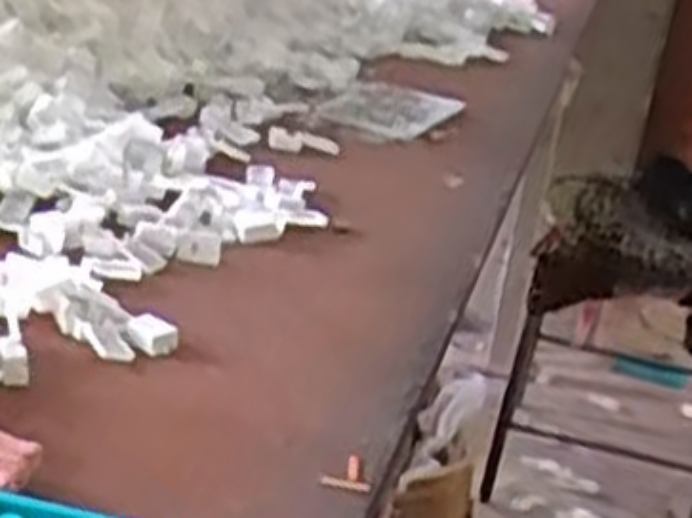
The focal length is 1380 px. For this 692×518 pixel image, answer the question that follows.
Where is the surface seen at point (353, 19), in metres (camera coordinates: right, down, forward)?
(0.007, -0.239, 1.401)

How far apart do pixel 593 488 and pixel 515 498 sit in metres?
0.115

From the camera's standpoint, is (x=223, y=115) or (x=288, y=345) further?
(x=223, y=115)

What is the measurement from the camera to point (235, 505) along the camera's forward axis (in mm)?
604

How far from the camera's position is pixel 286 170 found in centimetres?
101.8

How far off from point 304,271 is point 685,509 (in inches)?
51.00

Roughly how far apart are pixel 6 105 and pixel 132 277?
0.267 m

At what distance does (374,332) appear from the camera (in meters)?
0.790

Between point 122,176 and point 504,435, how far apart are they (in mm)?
1237

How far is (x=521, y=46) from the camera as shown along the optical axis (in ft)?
4.981

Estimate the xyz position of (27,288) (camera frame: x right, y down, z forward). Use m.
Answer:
(-0.178, 0.016, 0.764)

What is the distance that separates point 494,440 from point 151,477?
1492mm

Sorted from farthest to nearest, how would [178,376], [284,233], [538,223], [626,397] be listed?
1. [626,397]
2. [538,223]
3. [284,233]
4. [178,376]

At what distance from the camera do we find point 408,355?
76.1cm

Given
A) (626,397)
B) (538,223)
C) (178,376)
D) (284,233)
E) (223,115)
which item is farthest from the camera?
(626,397)

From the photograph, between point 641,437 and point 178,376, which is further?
point 641,437

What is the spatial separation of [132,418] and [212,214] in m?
0.285

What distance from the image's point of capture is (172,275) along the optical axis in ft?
2.730

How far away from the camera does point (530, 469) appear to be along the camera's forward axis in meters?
2.057

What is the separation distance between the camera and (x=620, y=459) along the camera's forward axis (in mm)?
2051

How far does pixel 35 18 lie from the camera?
112.4 cm

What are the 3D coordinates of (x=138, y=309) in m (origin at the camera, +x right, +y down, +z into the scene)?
(-0.116, 0.028, 0.767)

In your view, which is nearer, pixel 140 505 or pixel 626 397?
pixel 140 505
